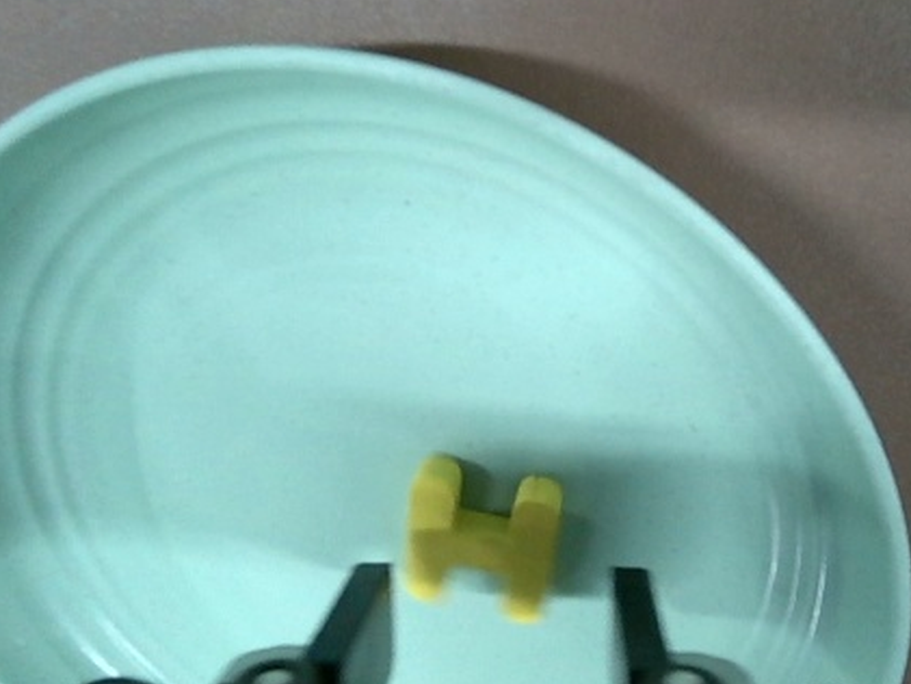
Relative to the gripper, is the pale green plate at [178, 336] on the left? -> Yes.
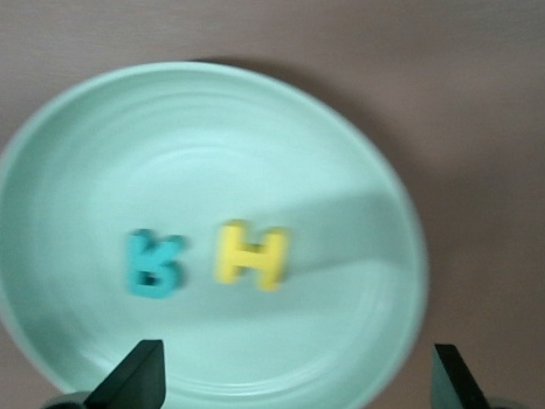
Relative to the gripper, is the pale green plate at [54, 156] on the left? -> Yes.
